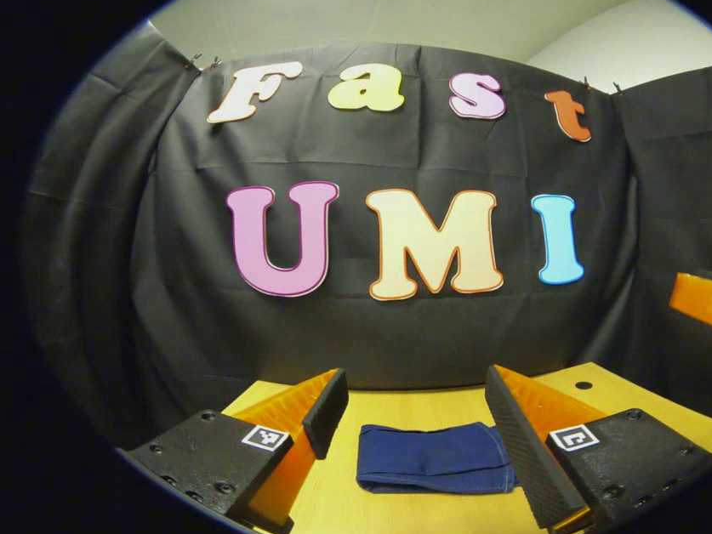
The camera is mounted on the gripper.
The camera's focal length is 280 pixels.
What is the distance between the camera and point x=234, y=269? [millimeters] 669mm, roughly.
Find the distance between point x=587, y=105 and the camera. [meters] Maybe 0.551m.
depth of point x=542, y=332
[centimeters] The camera is 62.5cm from point x=542, y=332.
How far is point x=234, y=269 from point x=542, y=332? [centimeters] About 87.1cm, straight-line.
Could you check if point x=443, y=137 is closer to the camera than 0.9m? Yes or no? yes
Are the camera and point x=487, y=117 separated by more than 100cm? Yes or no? no
